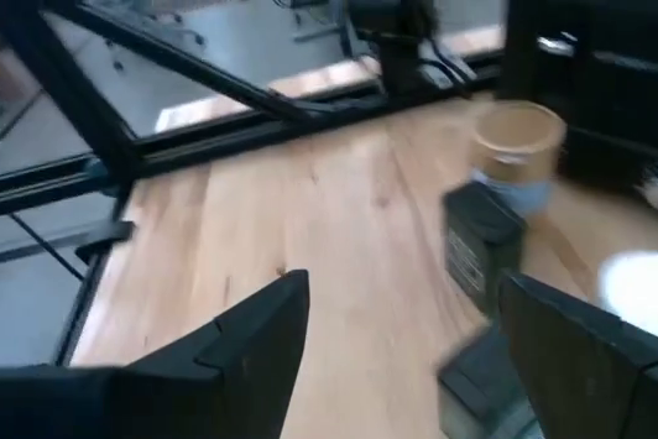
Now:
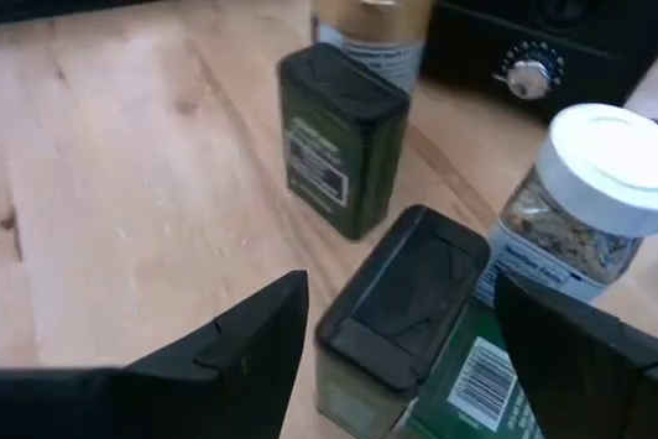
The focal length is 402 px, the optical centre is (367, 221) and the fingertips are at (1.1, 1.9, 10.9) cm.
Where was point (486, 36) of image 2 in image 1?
[617, 158]
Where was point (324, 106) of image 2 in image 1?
[467, 229]
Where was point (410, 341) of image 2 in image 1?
[490, 389]
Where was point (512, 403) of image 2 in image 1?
out of view
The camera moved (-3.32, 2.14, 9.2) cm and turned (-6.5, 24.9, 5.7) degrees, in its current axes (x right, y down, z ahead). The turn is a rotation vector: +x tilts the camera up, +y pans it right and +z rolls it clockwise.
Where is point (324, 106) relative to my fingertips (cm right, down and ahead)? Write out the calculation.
Same point in image 1: (467, 229)
Lens distortion: small
Without the rotation = (467, 229) rotated by (6.5, -24.9, -5.7) degrees = (287, 182)
Parallax in y = 182 − 106 = 76 px
Pixels from centre = 182 − 221 = -39 px
Depth = (focal length × move down − pixels from centre × move ahead) / parallax = (402 × 2.14 − (-39) × 9.2) / 76 = (860.28 − (-358.8)) / 76 = 1219.08 / 76 = 16.0 cm
Right of the camera = (x − centre x) × depth / focal length = (324 − 367) × 16.0 / 402 = -1.7 cm
Down from the camera = (y − centre y) × depth / focal length = (106 − 221) × 16.0 / 402 = -4.6 cm
Offset = (right, down, depth) − fingertips = (-1.7, -4.6, 16.0) − (1.1, 1.9, 10.9) = (-2.8, -6.5, 5.1) cm
If I closed now, would that point be between the fingertips? no
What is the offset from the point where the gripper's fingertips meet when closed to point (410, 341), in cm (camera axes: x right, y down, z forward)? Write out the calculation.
Same point in image 1: (490, 389)
Lens distortion: small
Without the rotation = (490, 389) rotated by (6.5, -24.9, -5.7) degrees = (323, 328)
Parallax in x = 323 − 410 = -87 px
Pixels from centre = 323 − 367 = -44 px
Depth = (focal length × move right − pixels from centre × move ahead) / parallax = (402 × (-3.32) − (-44) × 9.2) / (-87) = (-1334.64 − (-404.8)) / (-87) = -929.84 / (-87) = 10.7 cm
Right of the camera = (x − centre x) × depth / focal length = (410 − 367) × 10.7 / 402 = 1.1 cm
Down from the camera = (y − centre y) × depth / focal length = (341 − 221) × 10.7 / 402 = 3.2 cm
Offset = (right, down, depth) − fingertips = (1.1, 3.2, 10.7) − (1.1, 1.9, 10.9) = (0.0, 1.3, -0.2) cm
If I closed now, would that point be between the fingertips? maybe
